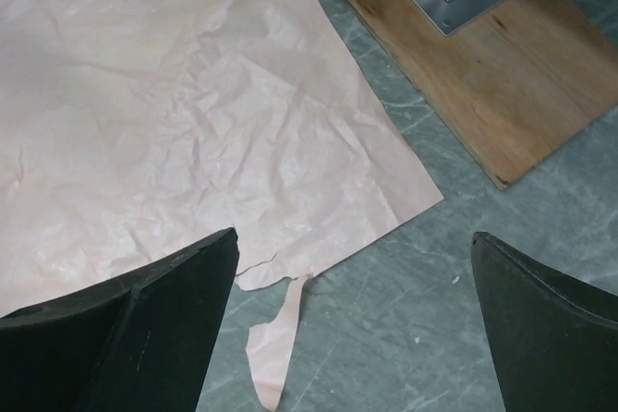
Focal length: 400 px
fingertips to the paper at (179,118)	0.328 m
